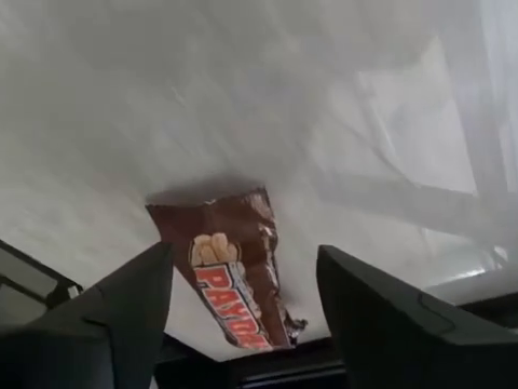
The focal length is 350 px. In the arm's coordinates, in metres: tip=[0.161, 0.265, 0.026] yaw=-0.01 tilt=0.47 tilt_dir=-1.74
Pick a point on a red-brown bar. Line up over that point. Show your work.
Red-brown bar: pixel (235, 275)
Going straight down, the gripper lands at: (247, 222)
Error right in the image ≈ -0.002 m
Error up in the image ≈ -0.019 m
Image right, in the arm's axes = (cos(yaw), sin(yaw)) = (cos(-0.01), sin(-0.01)) = (1.000, -0.010)
Image up, in the arm's axes = (-sin(yaw), cos(yaw)) = (0.010, 1.000)
Move = error right × image right + error up × image up = -0.002 × (1.000, -0.010) + (-0.019) × (0.010, 1.000) = (-0.002, -0.019) m
New position = tip + move = (0.161, 0.265) + (-0.002, -0.019) = (0.159, 0.246) m
Distance to move = √((-0.002)² + (-0.019)²) = 0.019 m
Lined up before moving (within 0.02 m)? 0.019 < 0.02, so yes
